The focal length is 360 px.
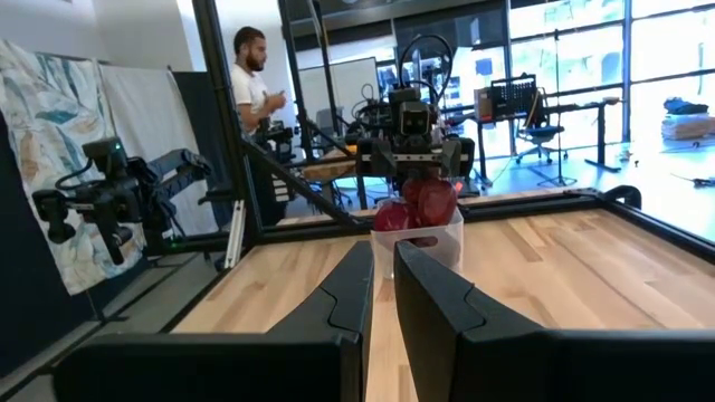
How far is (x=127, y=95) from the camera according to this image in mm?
2349

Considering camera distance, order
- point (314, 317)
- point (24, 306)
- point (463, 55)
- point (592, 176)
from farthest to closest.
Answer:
point (463, 55) → point (592, 176) → point (24, 306) → point (314, 317)

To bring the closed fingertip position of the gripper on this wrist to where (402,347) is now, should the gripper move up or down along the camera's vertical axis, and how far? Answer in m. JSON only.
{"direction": "down", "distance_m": 0.142}

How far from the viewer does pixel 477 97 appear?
11.049ft

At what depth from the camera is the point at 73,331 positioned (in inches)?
80.87

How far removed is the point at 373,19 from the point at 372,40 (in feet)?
0.611

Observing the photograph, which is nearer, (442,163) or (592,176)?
(442,163)

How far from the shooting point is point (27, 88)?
71.74 inches

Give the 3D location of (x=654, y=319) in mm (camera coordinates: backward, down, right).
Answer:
(-381, 125, 315)

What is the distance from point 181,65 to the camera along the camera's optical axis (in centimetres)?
301.3

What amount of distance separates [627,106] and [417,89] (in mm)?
4126

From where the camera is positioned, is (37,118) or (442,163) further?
(37,118)

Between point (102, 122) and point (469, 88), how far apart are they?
3.117 meters

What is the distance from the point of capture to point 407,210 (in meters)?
0.571

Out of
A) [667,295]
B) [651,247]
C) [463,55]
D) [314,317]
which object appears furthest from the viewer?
[463,55]

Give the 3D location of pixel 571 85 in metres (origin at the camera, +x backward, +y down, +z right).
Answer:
(-3.617, -1.170, 2.148)

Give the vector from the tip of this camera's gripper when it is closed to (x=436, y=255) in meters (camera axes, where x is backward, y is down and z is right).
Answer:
(-0.429, 0.060, 0.106)

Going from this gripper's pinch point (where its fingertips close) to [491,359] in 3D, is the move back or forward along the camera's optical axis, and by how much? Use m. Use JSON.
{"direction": "back", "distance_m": 0.061}

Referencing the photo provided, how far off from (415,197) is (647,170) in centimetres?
383.6

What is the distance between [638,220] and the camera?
0.623 metres

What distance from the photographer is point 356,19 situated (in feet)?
11.167

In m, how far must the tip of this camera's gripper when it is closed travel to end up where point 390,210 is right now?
0.466

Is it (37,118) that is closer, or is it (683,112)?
(37,118)

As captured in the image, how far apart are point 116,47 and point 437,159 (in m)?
3.410

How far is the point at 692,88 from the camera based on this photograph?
3.557 metres

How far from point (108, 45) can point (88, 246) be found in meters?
1.790

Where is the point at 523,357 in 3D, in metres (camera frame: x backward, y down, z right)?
(-0.041, 0.018, 0.019)
